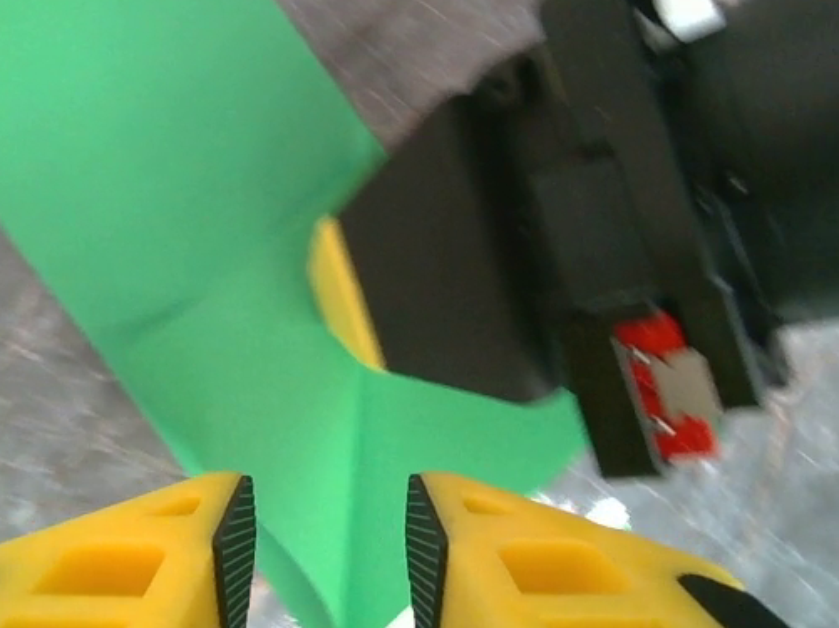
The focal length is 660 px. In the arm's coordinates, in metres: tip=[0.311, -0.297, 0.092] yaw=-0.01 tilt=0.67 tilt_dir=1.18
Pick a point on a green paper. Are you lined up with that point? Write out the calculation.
Green paper: pixel (113, 79)
Spot straight below the gripper: (248, 443)
Error right in the image ≈ -0.037 m
Error up in the image ≈ 0.095 m
Image right, in the arm's axes = (cos(yaw), sin(yaw)) = (cos(-0.01), sin(-0.01)) = (1.000, -0.010)
Image up, in the arm's axes = (-sin(yaw), cos(yaw)) = (0.010, 1.000)
Move = error right · image right + error up · image up = -0.037 · (1.000, -0.010) + 0.095 · (0.010, 1.000) = (-0.036, 0.095) m
Target = tip + move = (0.311, -0.297) + (-0.036, 0.095) = (0.275, -0.202) m
Length of the move = √((-0.036)² + 0.095²) = 0.102 m
Lined up (within 0.02 m)? 0.102 ≥ 0.02, so no
